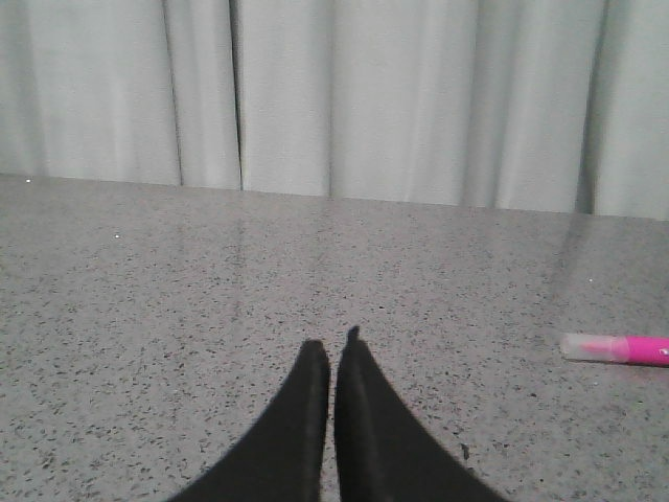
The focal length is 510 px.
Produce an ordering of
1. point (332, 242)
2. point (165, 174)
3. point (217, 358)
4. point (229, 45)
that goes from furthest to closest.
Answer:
point (165, 174), point (229, 45), point (332, 242), point (217, 358)

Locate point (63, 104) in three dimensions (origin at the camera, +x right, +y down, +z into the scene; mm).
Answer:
(-317, -147, 607)

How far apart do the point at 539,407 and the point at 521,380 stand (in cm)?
2.3

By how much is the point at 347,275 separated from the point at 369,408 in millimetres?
326

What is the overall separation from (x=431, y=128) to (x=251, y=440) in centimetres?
53.7

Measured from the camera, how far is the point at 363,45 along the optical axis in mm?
589

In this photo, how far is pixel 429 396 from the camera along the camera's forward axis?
27.3cm

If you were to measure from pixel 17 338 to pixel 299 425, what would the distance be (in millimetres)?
293

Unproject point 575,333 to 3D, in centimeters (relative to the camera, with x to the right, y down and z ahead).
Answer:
(16.0, 6.8, 34.6)

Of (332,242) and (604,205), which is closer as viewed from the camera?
(332,242)

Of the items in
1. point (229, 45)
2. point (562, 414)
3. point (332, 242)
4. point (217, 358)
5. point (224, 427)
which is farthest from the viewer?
point (229, 45)

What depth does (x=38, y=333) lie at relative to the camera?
313 mm

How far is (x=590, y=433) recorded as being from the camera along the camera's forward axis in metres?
0.25

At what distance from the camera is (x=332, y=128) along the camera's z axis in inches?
24.56

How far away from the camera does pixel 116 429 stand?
0.24 meters

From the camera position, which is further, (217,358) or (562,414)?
(217,358)

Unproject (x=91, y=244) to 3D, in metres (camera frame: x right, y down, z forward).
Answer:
(-0.209, 0.012, 0.445)

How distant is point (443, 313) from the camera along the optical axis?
1.186 ft

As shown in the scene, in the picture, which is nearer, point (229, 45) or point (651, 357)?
point (651, 357)

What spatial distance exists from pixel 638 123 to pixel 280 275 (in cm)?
44.6

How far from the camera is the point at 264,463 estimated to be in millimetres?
68

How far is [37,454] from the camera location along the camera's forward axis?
0.734ft

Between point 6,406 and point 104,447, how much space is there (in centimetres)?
6.2
